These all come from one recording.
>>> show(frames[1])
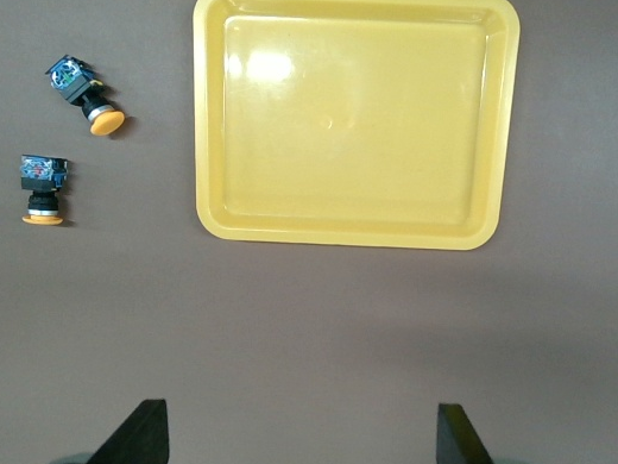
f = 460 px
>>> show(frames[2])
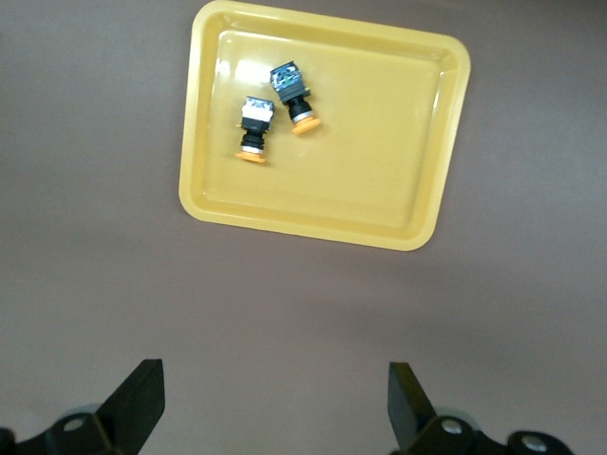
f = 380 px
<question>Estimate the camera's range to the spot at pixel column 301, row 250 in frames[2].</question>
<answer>That's 534 millimeters.</answer>
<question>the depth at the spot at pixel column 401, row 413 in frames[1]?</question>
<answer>Depth: 574 millimeters.</answer>
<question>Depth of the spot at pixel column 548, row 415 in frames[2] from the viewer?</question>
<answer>Somewhere near 577 millimeters.</answer>
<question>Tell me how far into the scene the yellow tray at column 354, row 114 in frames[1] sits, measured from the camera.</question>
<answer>It's roughly 514 millimeters from the lens.</answer>
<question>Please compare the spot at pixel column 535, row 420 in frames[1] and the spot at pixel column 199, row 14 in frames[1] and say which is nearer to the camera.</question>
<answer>Should be the spot at pixel column 199, row 14 in frames[1].</answer>
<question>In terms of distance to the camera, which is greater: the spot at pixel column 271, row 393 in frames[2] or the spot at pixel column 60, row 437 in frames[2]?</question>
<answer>The spot at pixel column 271, row 393 in frames[2] is the more distant one.</answer>
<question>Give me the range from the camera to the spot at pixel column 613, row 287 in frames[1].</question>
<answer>525 millimeters.</answer>
